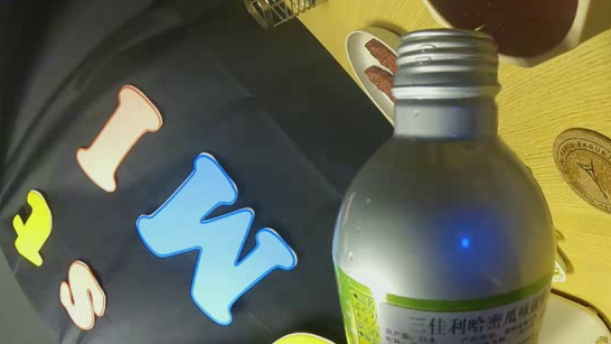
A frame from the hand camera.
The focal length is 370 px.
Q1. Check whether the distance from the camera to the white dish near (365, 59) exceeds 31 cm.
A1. Yes.

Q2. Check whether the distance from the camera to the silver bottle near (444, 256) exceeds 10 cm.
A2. No.

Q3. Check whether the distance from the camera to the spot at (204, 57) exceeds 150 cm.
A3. No.

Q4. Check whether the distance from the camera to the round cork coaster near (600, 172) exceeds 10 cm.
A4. Yes.

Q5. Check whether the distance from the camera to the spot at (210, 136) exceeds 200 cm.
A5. No.

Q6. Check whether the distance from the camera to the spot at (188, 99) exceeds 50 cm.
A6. Yes.

